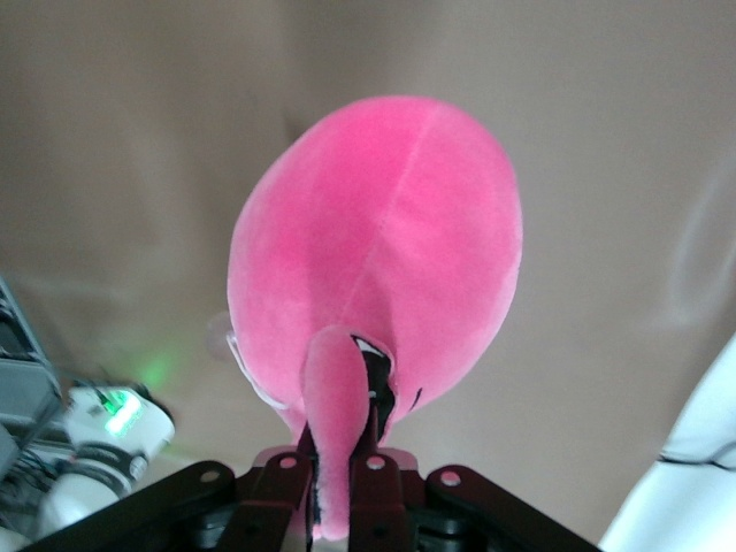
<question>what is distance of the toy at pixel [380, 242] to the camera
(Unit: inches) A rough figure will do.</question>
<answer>7 inches</answer>
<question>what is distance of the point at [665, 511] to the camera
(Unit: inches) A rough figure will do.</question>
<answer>34 inches</answer>
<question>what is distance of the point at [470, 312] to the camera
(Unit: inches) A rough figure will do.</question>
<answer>7 inches</answer>
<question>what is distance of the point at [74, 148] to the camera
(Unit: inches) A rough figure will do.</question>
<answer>23 inches</answer>
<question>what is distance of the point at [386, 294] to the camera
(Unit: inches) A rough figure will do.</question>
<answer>7 inches</answer>
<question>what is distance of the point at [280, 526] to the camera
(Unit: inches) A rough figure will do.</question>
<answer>4 inches</answer>
